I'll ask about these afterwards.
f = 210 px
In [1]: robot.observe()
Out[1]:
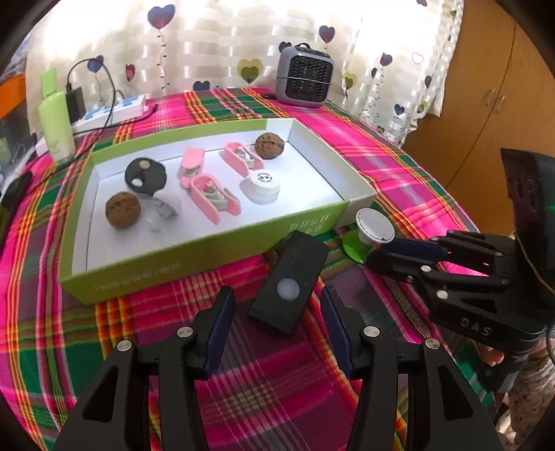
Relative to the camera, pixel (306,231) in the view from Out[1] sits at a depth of 0.156m.
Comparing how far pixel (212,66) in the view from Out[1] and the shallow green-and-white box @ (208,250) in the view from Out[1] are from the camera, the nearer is the shallow green-and-white box @ (208,250) in the view from Out[1].
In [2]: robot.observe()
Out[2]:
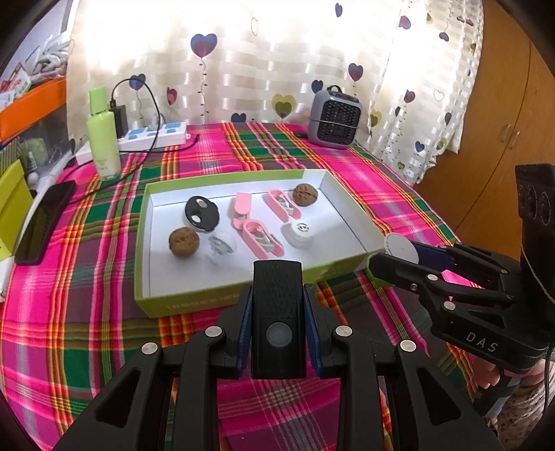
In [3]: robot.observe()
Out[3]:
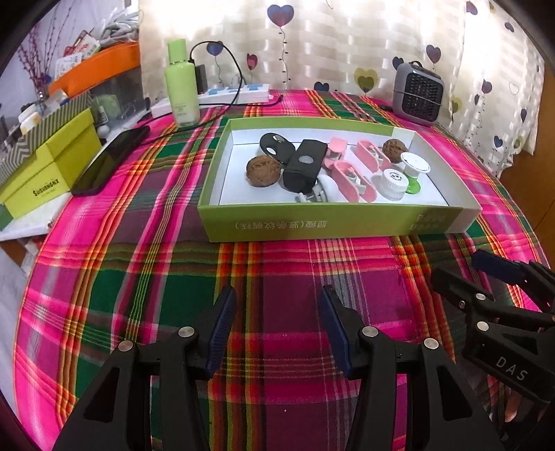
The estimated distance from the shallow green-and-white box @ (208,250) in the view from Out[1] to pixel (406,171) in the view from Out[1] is 0.326m.
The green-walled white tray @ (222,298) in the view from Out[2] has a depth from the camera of 0.158m.
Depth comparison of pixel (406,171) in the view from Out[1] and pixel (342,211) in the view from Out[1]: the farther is pixel (406,171) in the view from Out[1].
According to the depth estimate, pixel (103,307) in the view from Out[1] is 0.101m from the camera.
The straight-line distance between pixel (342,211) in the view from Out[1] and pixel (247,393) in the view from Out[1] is 0.139m.
